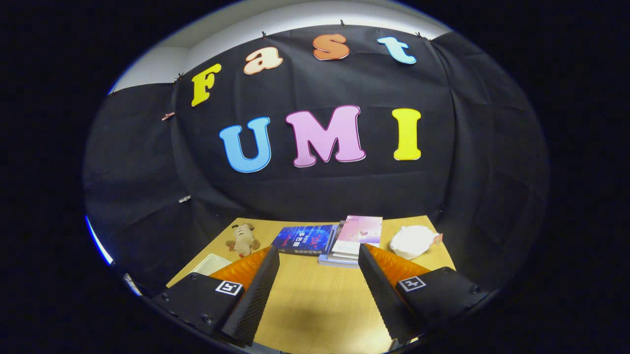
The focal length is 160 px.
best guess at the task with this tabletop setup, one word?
Tidying
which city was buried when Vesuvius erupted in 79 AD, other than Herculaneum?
Pompeii was buried by the eruption.
Compare the spot at column 240, row 93 with the spot at column 412, row 241: which one is closer to the camera? Tell me briefly.
The spot at column 412, row 241 is the nearer one.
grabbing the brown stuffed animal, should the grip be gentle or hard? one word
Gentle
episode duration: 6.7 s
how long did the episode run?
6.7 s
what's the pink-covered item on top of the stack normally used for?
Reading
